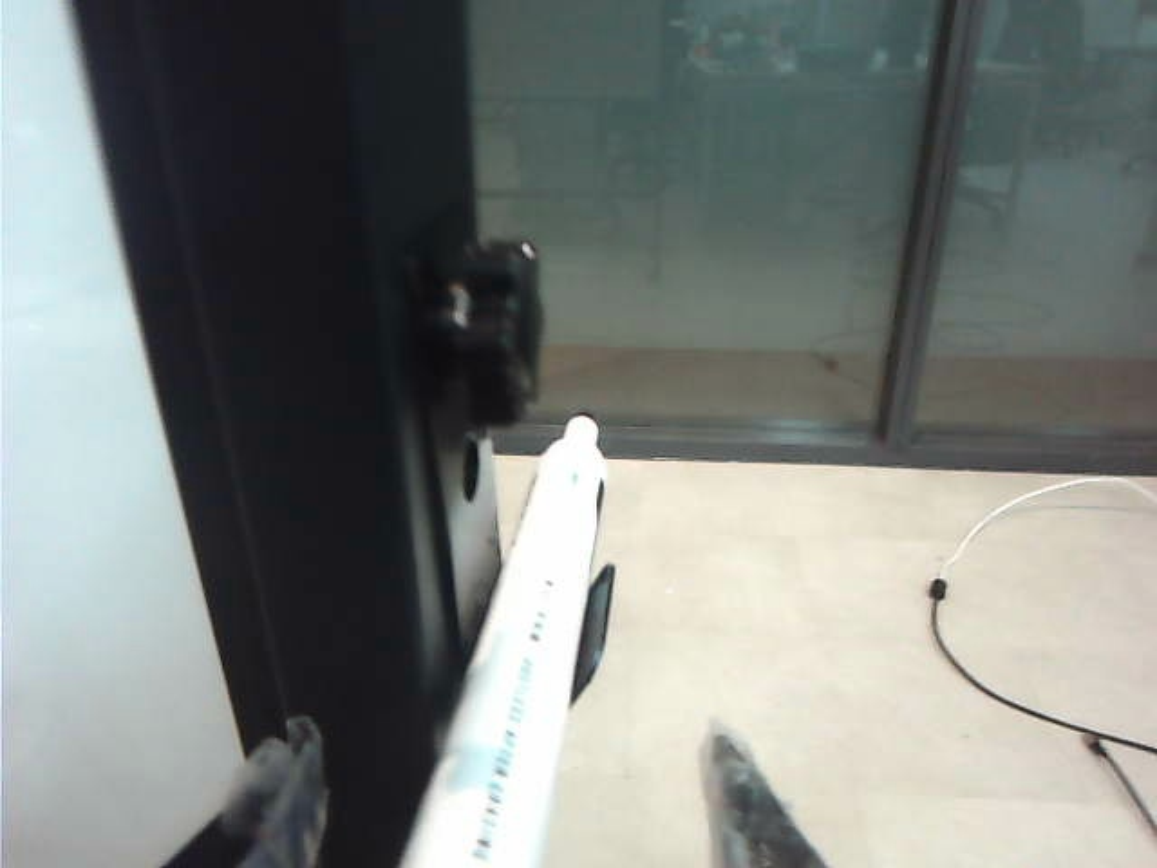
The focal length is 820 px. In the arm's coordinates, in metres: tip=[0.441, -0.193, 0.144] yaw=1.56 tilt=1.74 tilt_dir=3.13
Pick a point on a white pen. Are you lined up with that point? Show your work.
White pen: at (539, 642)
Where the gripper would land if lowered vertically: (512, 779)
Gap right in the image ≈ 0.002 m
Gap up in the image ≈ 0.023 m
Image right, in the arm's axes = (cos(yaw), sin(yaw)) = (cos(1.56), sin(1.56)) = (0.011, 1.000)
Image up, in the arm's axes = (-sin(yaw), cos(yaw)) = (-1.000, 0.011)
Move = gap right × image right + gap up × image up = 0.002 × (0.011, 1.000) + 0.023 × (-1.000, 0.011) = (-0.023, 0.002) m
Target = tip + move = (0.441, -0.193) + (-0.023, 0.002) = (0.418, -0.191) m
Length of the move = √((-0.023)² + 0.002²) = 0.023 m
Lined up (within 0.02 m)? 0.023 ≥ 0.02, so no
